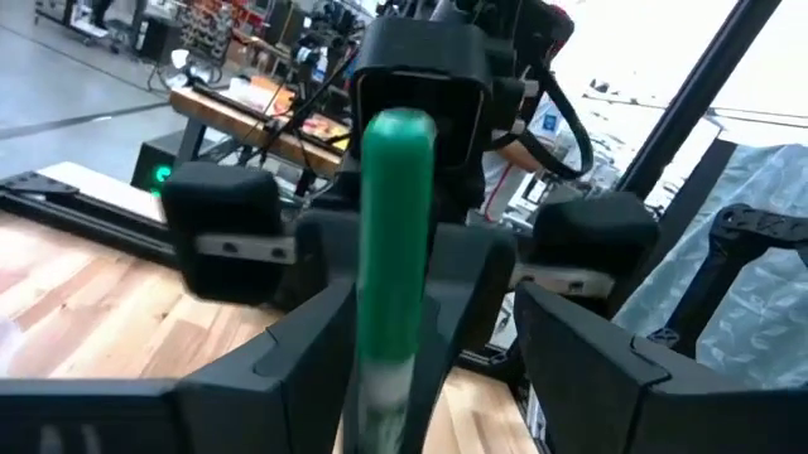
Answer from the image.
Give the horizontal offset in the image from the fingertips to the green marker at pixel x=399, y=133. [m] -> left 0.011
